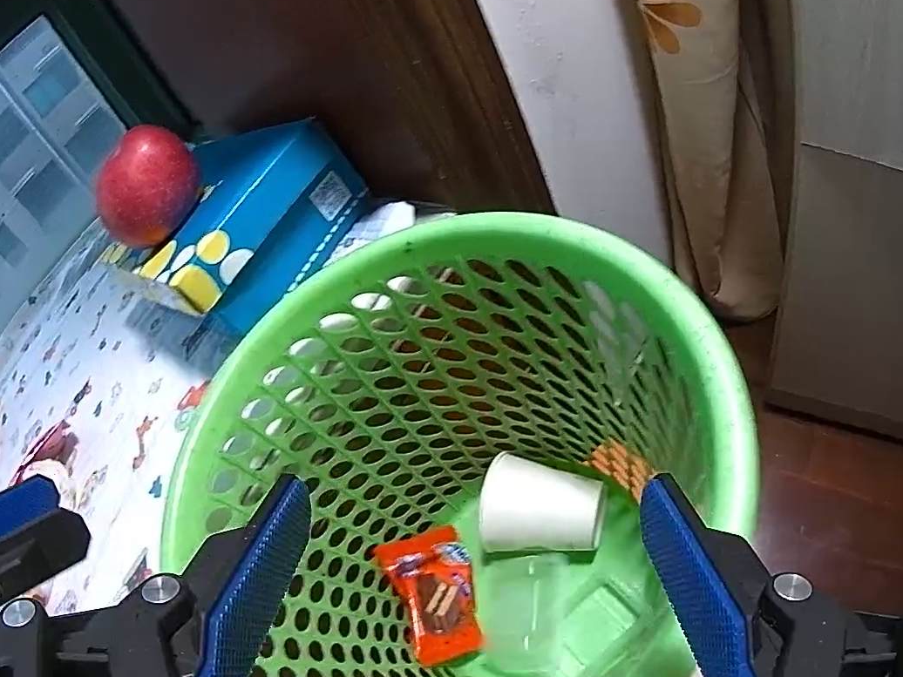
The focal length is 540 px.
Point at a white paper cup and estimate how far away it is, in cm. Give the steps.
Position in the image: (539, 517)
Edge pixels: (478, 503), (603, 503)
Apparent size = 603 - 478 = 125 px
Physical size ≈ 8.8 cm
Distance = focal length * physical size / apparent size = 540 * 8.8 / 125 = 38.0 cm
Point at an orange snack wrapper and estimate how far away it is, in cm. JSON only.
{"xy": [438, 592], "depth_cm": 36.3}
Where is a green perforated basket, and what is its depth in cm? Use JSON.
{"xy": [517, 230], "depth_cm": 25.7}
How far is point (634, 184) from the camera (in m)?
0.641
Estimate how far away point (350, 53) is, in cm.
28.6
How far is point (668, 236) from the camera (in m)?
0.799
